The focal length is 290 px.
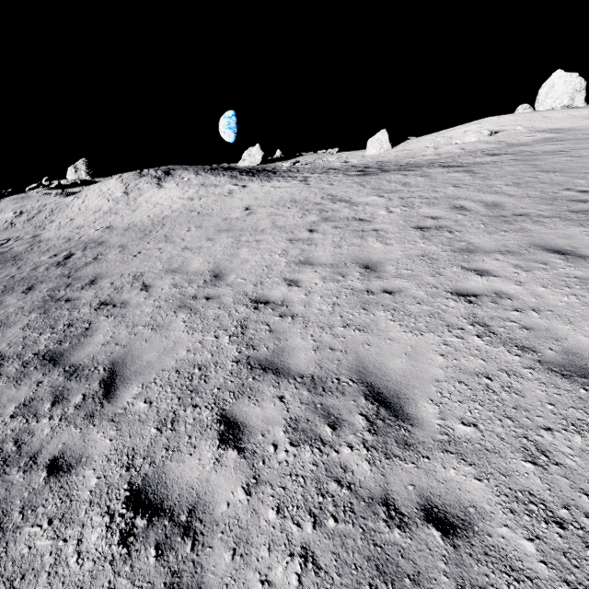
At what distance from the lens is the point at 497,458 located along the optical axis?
9.59 ft

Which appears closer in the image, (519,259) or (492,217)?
(519,259)

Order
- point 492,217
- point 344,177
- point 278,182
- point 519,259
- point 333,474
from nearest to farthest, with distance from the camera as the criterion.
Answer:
point 333,474
point 519,259
point 492,217
point 344,177
point 278,182

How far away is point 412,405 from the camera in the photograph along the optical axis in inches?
142

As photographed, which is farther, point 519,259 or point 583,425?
point 519,259

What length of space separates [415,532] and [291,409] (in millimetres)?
1754

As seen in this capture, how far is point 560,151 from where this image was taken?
52.9ft

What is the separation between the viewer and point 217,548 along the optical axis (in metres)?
2.54

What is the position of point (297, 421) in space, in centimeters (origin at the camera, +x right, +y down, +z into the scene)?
(4, 155, 362)

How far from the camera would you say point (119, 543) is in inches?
105

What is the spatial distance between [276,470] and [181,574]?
3.59 feet

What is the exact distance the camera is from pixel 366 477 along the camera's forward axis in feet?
9.61

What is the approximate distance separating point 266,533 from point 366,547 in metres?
0.86

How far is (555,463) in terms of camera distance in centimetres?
281

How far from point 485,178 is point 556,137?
12121 millimetres

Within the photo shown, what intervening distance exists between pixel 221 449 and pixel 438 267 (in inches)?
230

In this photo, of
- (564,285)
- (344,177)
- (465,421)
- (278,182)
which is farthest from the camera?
(278,182)

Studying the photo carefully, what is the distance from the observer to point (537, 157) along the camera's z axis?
51.4 ft

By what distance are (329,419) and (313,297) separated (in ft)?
10.3

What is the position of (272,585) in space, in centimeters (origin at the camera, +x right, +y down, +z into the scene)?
(-17, 226, 228)

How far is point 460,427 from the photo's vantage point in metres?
3.27

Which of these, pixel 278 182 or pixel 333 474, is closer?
pixel 333 474

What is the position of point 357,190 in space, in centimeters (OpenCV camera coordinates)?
(339, -561, 1583)
